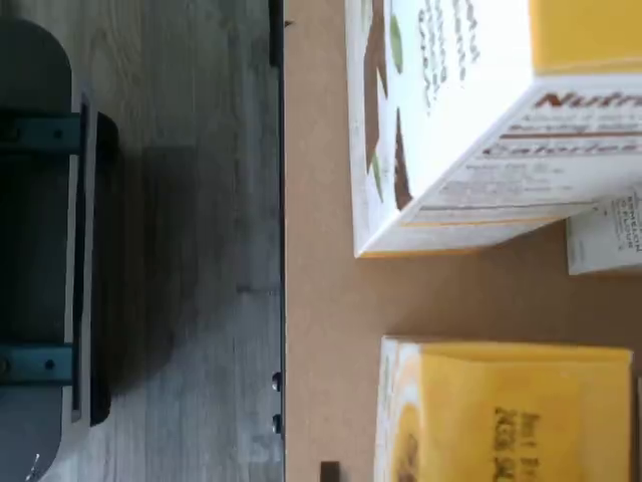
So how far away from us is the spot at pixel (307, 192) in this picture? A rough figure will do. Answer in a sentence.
The spot at pixel (307, 192) appears at a camera distance of 10 inches.
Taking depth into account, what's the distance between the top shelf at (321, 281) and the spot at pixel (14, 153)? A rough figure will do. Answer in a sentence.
The direct distance between the top shelf at (321, 281) and the spot at pixel (14, 153) works out to 20 inches.
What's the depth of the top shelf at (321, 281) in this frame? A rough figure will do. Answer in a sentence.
Along the camera's viewing axis, the top shelf at (321, 281) is 10 inches out.
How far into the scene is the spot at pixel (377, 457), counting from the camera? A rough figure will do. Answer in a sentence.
The spot at pixel (377, 457) appears at a camera distance of 10 inches.
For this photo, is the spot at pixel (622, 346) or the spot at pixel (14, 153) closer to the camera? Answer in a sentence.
Out of the spot at pixel (622, 346) and the spot at pixel (14, 153), closest to the camera is the spot at pixel (622, 346).
